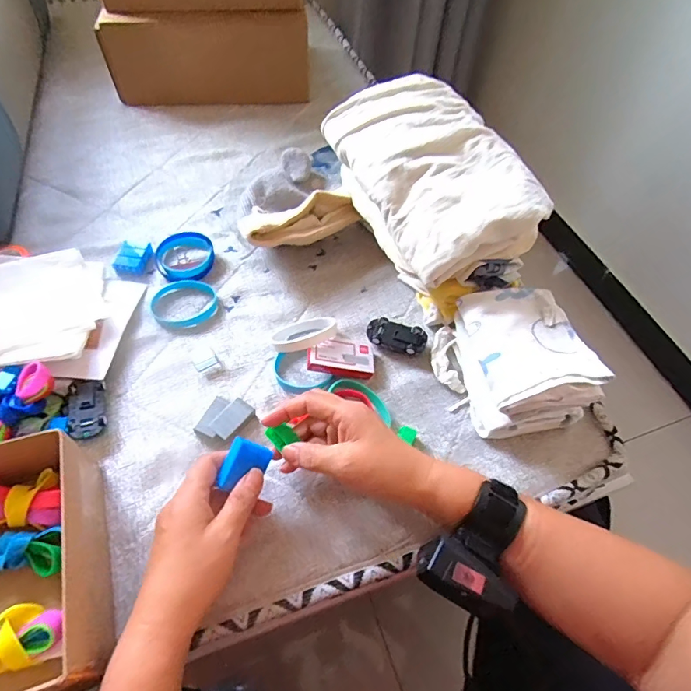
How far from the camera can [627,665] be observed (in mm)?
308

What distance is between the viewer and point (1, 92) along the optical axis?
605 millimetres

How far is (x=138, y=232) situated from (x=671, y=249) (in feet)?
2.687

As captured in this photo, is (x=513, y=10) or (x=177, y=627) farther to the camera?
(x=513, y=10)

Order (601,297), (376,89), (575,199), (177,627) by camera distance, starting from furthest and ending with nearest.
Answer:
(601,297)
(575,199)
(376,89)
(177,627)

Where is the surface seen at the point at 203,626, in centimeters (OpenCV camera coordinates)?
(-11.0, 21.8, 34.8)

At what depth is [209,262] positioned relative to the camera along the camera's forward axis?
547 mm

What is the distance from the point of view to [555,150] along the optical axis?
3.349 feet

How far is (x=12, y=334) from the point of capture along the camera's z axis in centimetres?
43.6

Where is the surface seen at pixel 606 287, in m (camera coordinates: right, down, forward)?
(0.649, -0.144, 1.113)

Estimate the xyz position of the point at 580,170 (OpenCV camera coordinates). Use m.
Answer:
(0.492, -0.368, 0.938)

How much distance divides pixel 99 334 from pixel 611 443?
52.7 centimetres

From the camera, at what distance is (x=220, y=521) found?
12.78 inches

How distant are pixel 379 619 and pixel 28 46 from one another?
1.070 metres

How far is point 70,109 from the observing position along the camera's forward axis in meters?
0.718

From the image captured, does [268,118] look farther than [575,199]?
No

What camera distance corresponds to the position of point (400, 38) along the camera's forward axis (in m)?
1.172

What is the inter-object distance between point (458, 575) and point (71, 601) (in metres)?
0.255

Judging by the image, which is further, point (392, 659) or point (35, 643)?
point (392, 659)

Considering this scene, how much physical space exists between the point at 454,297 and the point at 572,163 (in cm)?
70.0

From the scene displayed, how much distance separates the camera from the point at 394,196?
45.5 centimetres

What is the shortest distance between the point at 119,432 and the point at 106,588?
0.445 feet

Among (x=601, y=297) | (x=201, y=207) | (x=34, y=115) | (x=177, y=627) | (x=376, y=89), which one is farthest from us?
(x=601, y=297)
